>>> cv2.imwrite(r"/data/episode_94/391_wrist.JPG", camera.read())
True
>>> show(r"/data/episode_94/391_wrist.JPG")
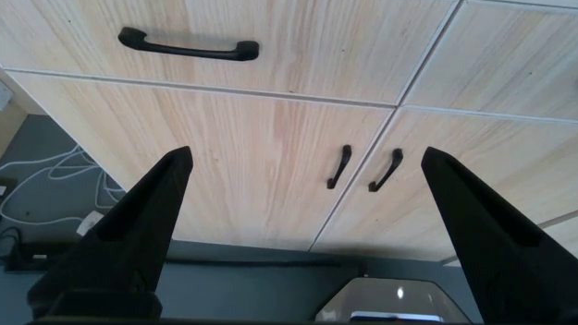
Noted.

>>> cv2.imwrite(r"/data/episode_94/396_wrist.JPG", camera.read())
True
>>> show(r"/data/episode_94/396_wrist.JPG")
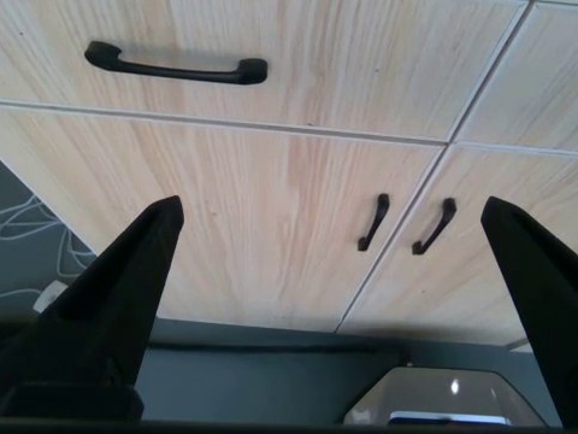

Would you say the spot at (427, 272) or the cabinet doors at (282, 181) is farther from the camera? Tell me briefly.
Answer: Probably the spot at (427, 272).
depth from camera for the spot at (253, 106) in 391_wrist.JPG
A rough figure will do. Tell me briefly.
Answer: Close to 36cm.
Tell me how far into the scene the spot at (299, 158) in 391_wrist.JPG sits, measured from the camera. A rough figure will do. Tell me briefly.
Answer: About 45cm from the camera.
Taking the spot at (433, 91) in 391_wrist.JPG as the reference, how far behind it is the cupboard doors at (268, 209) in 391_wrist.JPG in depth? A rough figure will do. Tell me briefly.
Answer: 32cm farther.
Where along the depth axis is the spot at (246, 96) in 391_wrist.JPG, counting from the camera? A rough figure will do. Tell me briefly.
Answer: 34cm, roughly.
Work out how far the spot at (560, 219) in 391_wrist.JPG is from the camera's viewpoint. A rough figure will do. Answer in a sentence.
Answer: It's about 64cm away.
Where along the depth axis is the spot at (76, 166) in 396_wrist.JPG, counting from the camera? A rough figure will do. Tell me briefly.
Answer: 42cm from the camera.
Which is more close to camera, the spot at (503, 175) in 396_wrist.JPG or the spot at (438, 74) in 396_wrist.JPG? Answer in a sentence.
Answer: The spot at (438, 74) in 396_wrist.JPG sits closer.
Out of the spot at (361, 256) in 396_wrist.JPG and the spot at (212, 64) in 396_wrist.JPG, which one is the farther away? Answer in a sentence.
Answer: The farther one is the spot at (361, 256) in 396_wrist.JPG.
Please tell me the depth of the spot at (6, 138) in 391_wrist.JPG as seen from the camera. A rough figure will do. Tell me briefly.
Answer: About 101cm from the camera.
